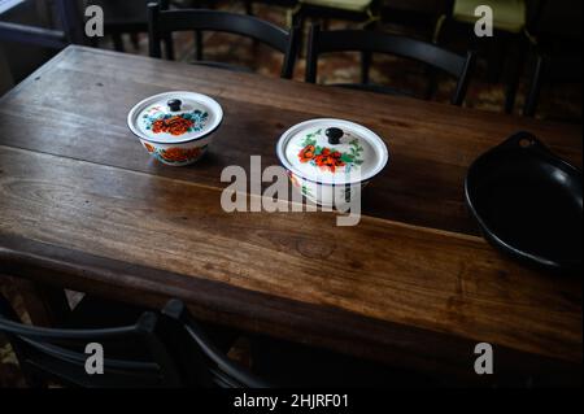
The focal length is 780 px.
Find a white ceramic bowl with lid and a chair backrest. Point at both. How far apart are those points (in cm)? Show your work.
White ceramic bowl with lid: at (331, 158), depth ~ 141.9 cm
Chair backrest: at (389, 48), depth ~ 188.7 cm
Gap across the image ~ 33.8 cm
Depth gap = 188.7 - 141.9 = 46.8 cm
Straight-line distance = sqrt(gap across the image**2 + depth gap**2) = sqrt(33.8**2 + 46.8**2) = 57.7 cm
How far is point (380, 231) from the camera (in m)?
1.43
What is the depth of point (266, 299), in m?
1.32
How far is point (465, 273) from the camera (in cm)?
136.9
